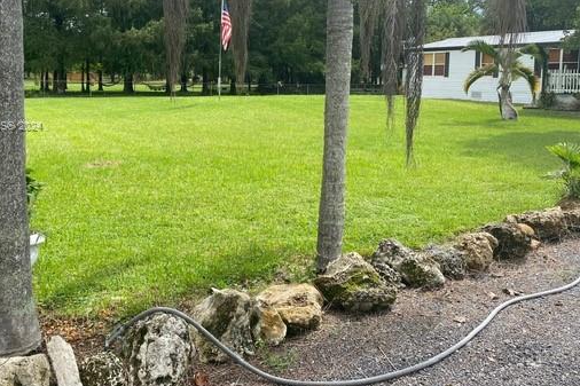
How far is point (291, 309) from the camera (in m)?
3.059
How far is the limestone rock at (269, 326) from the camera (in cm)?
282.8
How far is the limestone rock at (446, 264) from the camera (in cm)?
386.3
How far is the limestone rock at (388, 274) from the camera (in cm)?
357.6
